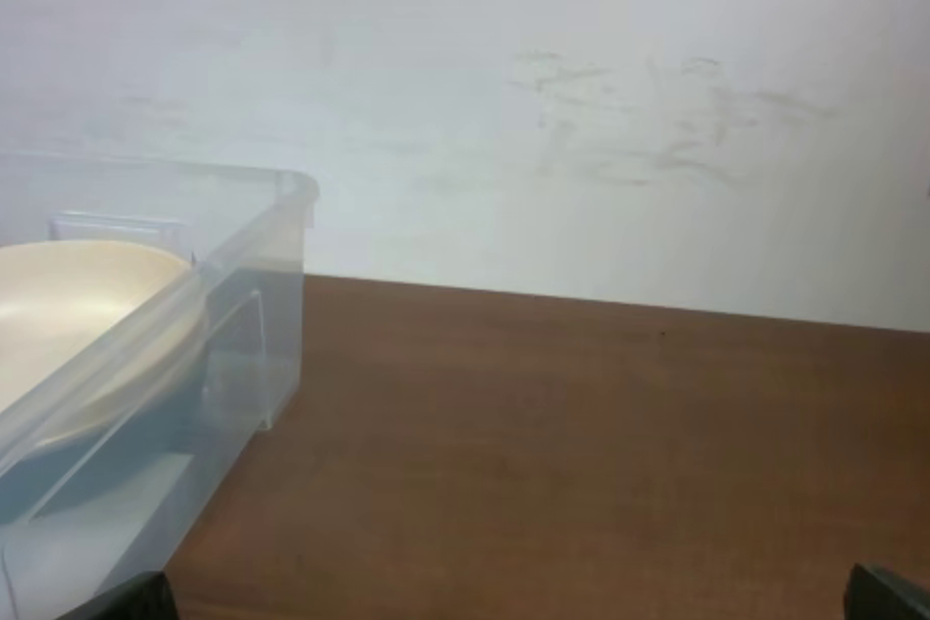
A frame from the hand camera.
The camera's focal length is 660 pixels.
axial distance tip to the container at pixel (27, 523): 0.089m
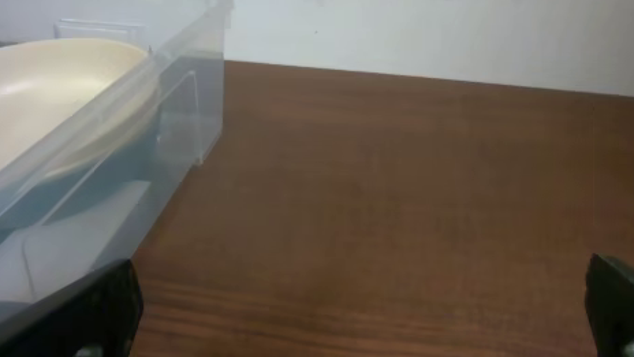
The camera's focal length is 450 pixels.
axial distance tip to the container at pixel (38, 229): 0.088m
